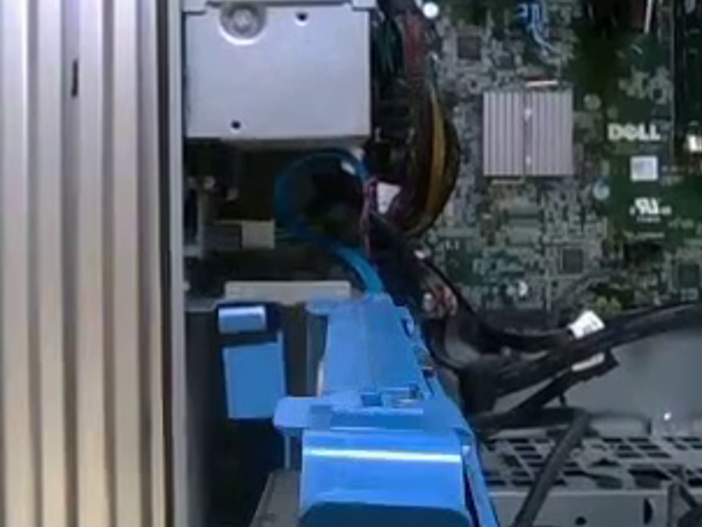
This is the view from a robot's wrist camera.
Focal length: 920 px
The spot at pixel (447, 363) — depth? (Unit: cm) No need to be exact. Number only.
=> 45
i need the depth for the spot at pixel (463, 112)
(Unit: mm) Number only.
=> 453
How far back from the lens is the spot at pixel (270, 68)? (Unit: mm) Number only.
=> 307
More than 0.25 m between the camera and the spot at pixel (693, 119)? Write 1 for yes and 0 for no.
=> 1
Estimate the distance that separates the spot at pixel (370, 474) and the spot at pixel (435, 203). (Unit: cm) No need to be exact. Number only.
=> 29
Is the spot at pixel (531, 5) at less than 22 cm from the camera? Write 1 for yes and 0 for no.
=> 0
